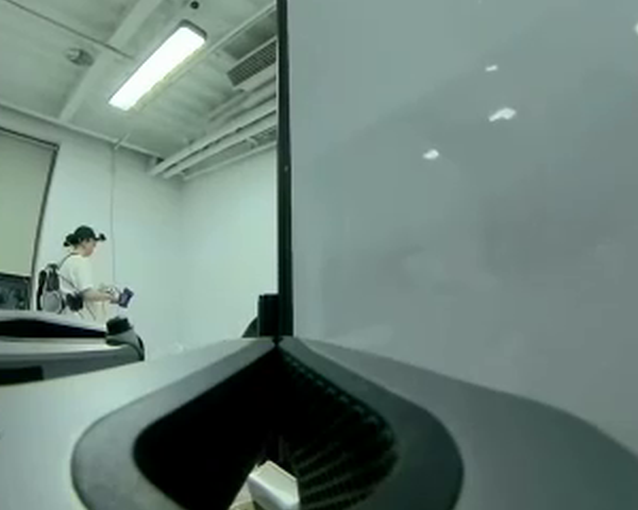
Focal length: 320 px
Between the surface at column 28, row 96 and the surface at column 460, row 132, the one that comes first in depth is the surface at column 460, row 132.
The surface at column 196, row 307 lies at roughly 347 centimetres from the camera.
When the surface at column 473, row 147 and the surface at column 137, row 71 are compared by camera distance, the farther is the surface at column 137, row 71.
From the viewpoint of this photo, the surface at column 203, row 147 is 283 centimetres away.
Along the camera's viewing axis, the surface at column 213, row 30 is 176 centimetres out.
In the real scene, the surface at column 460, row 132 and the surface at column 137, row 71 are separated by 232 centimetres, point to point.
